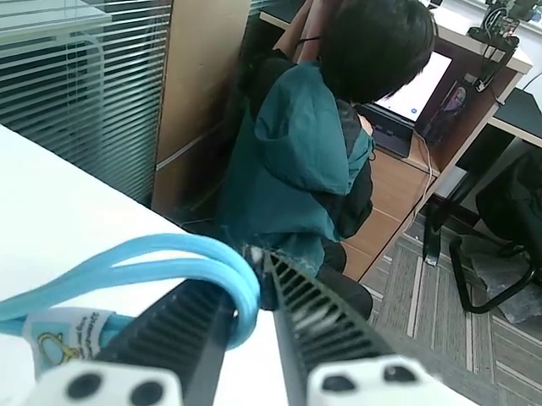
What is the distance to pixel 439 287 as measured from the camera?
189.1 cm

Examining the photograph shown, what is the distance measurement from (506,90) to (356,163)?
1.962 ft

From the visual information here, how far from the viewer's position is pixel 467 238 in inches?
88.22

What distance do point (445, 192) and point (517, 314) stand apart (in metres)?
0.714

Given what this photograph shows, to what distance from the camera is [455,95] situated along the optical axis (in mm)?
1405

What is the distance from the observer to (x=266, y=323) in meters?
0.433

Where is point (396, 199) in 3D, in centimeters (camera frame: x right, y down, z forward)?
(42.6, -1.5, 137.7)

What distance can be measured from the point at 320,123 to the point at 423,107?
81.7cm

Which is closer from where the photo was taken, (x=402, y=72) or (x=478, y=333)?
(x=402, y=72)

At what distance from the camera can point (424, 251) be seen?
2.022 m

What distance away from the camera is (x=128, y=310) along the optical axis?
0.396 metres

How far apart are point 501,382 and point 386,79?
139.1cm

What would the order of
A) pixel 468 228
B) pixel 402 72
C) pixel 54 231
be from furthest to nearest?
1. pixel 468 228
2. pixel 402 72
3. pixel 54 231

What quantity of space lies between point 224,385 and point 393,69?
28.05 inches

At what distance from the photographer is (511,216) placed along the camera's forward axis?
5.830 feet

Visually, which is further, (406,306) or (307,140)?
(406,306)

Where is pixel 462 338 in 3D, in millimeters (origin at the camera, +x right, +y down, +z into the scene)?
(800, 589, 1665)

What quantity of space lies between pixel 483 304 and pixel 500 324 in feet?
0.400

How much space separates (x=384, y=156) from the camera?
1315 millimetres

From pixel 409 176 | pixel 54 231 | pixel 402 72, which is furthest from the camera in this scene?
pixel 409 176

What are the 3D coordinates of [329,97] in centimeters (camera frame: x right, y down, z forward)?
(11.4, -23.8, 86.0)

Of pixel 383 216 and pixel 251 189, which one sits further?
pixel 383 216

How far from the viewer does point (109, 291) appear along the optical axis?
405mm
